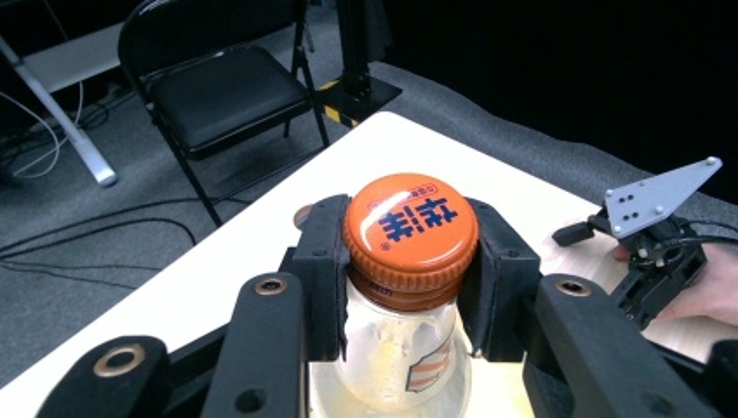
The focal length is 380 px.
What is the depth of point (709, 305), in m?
0.33
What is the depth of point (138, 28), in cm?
73.6
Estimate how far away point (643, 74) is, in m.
1.04
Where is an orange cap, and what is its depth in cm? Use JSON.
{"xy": [411, 229], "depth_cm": 8.4}
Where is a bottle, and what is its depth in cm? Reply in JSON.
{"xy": [401, 377], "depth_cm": 9.7}
